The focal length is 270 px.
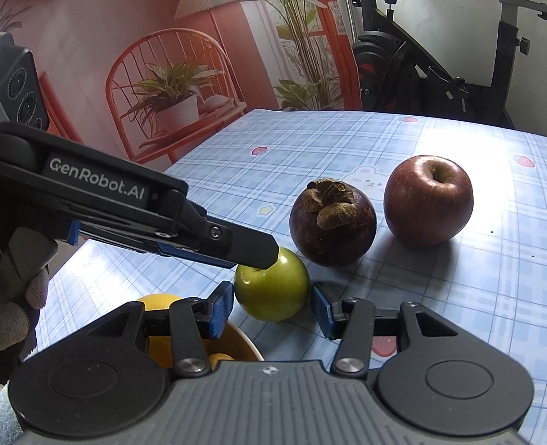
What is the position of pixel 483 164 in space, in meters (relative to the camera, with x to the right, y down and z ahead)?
(0.218, -0.060, 0.211)

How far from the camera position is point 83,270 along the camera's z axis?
29.8 centimetres

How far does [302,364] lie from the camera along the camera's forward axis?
0.058m

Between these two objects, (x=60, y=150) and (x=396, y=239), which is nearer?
(x=60, y=150)

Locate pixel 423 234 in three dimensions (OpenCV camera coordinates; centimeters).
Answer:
(9.3, 0.8, 14.8)

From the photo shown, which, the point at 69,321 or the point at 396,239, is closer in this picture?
the point at 396,239

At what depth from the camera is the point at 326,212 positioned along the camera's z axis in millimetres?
153

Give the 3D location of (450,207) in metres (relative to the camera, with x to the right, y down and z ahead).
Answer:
(0.104, -0.009, 0.133)

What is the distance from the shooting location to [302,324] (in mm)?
162

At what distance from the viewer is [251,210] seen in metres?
0.275

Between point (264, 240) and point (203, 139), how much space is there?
2.605ft

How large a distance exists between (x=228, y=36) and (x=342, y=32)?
1.487ft

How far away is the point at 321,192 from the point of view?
16.4 centimetres

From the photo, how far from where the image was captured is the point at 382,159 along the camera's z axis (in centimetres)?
27.1

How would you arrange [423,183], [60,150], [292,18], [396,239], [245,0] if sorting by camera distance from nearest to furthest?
[60,150], [423,183], [396,239], [245,0], [292,18]

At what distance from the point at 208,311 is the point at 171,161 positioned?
83.4 centimetres

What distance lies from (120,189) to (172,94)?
0.799 metres

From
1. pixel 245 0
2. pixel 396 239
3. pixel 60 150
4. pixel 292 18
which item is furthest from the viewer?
pixel 292 18

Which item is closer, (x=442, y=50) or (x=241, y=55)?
(x=241, y=55)

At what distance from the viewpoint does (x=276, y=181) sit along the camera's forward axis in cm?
30.3

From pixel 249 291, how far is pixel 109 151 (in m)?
0.810

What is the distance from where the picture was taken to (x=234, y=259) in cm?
12.2

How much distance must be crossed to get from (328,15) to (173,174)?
865 mm
